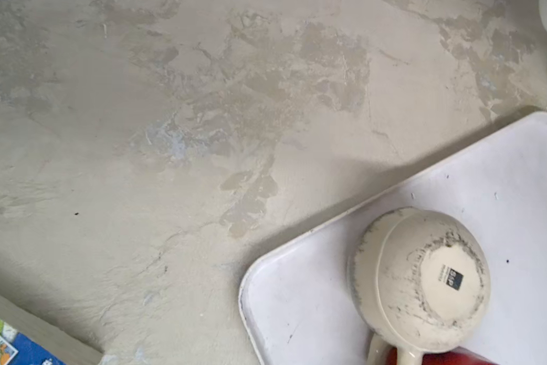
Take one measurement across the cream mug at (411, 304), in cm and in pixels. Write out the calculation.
Actual size ≈ 9.1 cm
Edges: (360, 314), (490, 289)
Size in the image = sqrt((490 - 360)^2 + (314 - 289)^2) = 132 px
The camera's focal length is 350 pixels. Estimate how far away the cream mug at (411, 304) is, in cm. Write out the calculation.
Distance from the camera = focal length * actual size / size in the image = 350 * 9.1 / 132 = 24.1 cm
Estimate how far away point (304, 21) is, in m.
0.348
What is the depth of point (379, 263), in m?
0.245
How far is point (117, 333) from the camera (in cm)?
26.5
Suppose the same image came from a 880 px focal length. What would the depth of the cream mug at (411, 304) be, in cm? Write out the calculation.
Distance from the camera = focal length * actual size / size in the image = 880 * 9.1 / 132 = 60.7 cm
